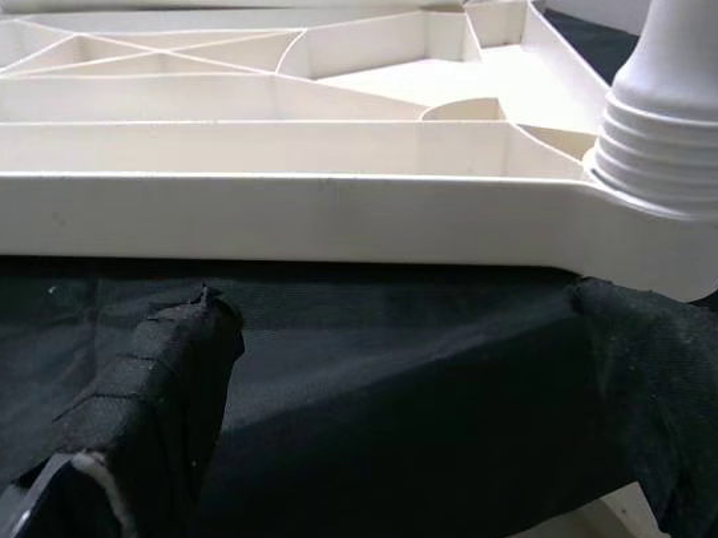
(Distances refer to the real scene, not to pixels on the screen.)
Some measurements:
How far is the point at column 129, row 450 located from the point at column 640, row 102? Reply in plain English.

About 16.9cm apart.

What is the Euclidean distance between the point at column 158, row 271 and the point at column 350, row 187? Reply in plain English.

8.4cm or so.

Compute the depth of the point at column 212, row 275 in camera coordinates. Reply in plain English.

Depth: 20.6cm.

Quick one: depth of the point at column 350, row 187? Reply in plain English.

The point at column 350, row 187 sits about 18.1cm away.

